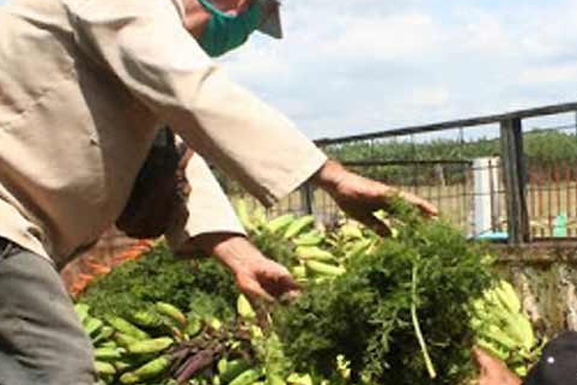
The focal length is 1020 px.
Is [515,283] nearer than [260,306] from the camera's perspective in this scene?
No

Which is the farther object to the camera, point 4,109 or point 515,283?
point 515,283

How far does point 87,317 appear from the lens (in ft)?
14.3

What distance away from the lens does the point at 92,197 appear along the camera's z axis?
2.58 meters

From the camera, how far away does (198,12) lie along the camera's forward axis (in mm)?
2641

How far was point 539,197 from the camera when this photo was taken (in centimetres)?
486

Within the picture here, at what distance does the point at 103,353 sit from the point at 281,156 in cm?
202

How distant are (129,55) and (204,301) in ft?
7.16

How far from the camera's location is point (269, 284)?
2.47m

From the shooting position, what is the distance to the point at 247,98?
7.74 ft

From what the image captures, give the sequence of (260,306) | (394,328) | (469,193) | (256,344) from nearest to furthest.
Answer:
(394,328), (260,306), (256,344), (469,193)

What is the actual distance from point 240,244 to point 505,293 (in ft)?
5.12

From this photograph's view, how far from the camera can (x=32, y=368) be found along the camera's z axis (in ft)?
7.73

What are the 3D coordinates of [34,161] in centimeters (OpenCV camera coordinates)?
(-61, -7, 247)

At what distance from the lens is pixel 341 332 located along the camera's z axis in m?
2.24

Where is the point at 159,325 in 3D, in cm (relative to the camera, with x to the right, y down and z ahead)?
(-55, 57, 437)

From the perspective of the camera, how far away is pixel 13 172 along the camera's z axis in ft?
8.08

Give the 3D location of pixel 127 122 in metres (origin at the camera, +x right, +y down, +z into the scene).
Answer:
(-0.40, -0.17, 2.57)

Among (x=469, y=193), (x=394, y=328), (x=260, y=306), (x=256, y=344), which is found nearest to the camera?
(x=394, y=328)

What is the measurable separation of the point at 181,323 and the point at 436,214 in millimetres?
2187

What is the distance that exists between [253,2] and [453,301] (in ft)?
3.13

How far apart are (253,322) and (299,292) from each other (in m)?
1.80

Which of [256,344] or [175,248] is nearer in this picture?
[175,248]
